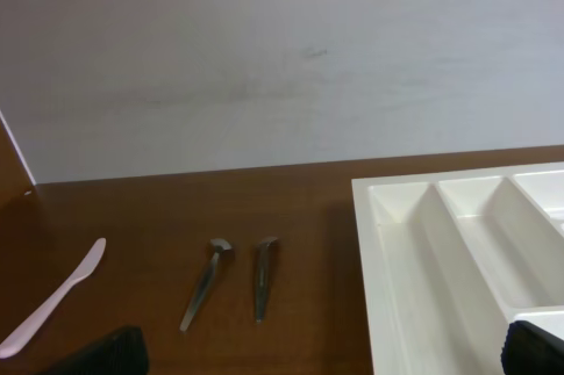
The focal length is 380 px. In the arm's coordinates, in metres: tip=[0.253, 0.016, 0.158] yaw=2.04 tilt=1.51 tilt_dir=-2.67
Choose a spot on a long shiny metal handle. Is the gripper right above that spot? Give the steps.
Long shiny metal handle: pixel (204, 283)
Spot straight below the gripper: below the picture
Error right in the picture ~ -0.140 m
Error up in the picture ~ 0.229 m
Picture right, in the arm's axes = (cos(yaw), sin(yaw)) = (cos(2.04), sin(2.04)) = (-0.452, 0.892)
Picture up, in the arm's axes = (-sin(yaw), cos(yaw)) = (-0.892, -0.452)
Move = error right * picture right + error up * picture up = -0.140 * (-0.452, 0.892) + 0.229 * (-0.892, -0.452) = (-0.141, -0.228) m
Goal = tip + move = (0.253, 0.016) + (-0.141, -0.228) = (0.112, -0.212) m
Length of the move = sqrt((-0.141)**2 + (-0.228)**2) = 0.268 m
Lined up (within 0.02 m)? 0.268 >= 0.02, so no
